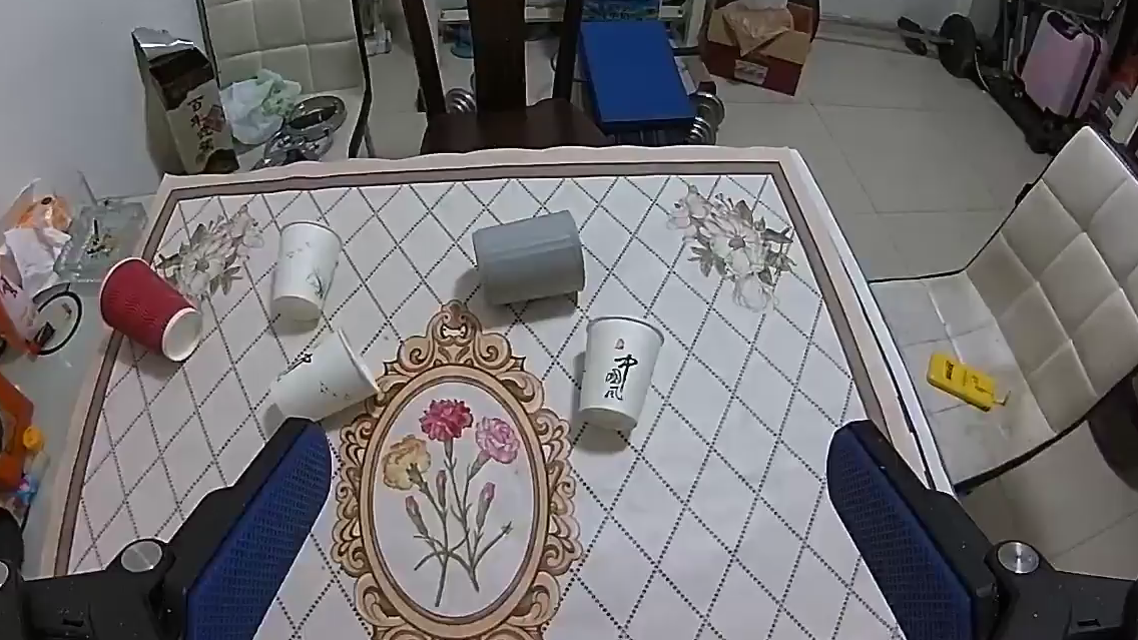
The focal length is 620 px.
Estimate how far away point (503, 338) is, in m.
0.542
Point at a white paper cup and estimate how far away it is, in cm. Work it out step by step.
Location: (623, 349)
Endpoints: (602, 426), (629, 318)
Size in pixels = √((629 - 602)² + (426 - 318)²) = 111 px
Physical size ≈ 8.8 cm
Depth = focal length · physical size / size in pixels = 620 · 8.8 / 111 = 49.2 cm
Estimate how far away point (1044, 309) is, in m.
0.780
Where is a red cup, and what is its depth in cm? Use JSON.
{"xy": [139, 303], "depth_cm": 46.7}
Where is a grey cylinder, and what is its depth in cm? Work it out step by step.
Location: (523, 258)
Endpoints: (478, 271), (582, 248)
Size in pixels = √((582 - 478)² + (271 - 248)²) = 107 px
Physical size ≈ 9.1 cm
Depth = focal length · physical size / size in pixels = 620 · 9.1 / 107 = 52.7 cm
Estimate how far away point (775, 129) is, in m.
1.882
